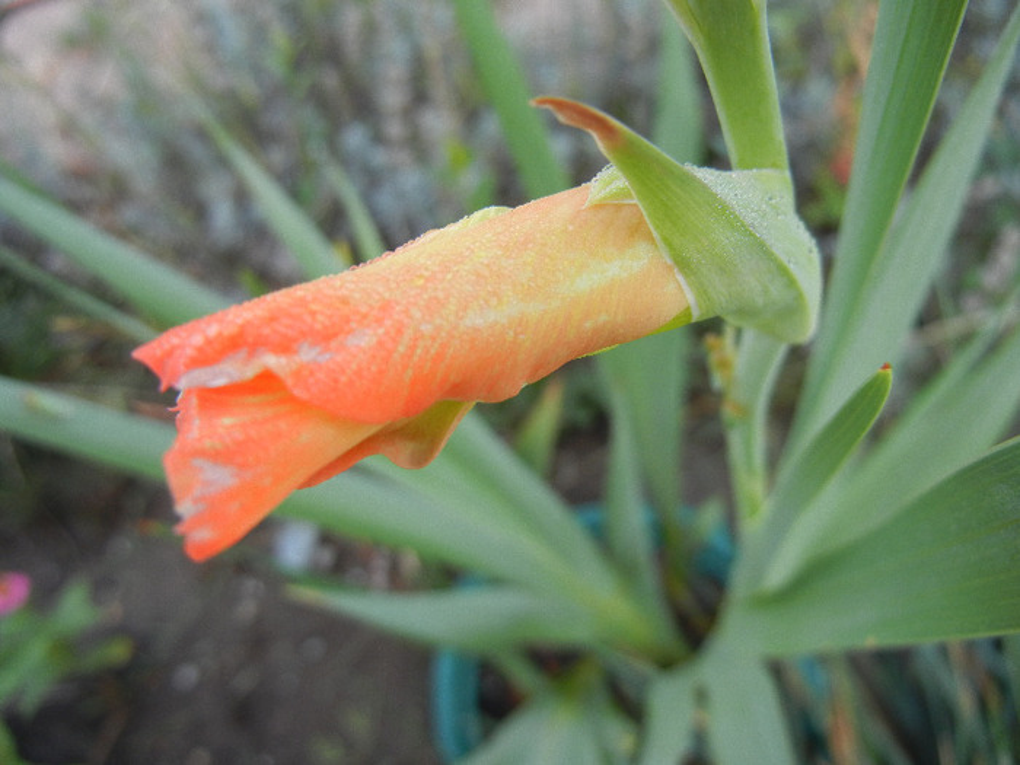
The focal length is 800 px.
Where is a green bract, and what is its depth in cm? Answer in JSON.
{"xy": [714, 229], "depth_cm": 8.8}
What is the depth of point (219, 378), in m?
0.080
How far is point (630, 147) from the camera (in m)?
0.083
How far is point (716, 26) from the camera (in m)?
0.090
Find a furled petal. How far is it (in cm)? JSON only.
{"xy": [397, 353], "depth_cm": 8.0}
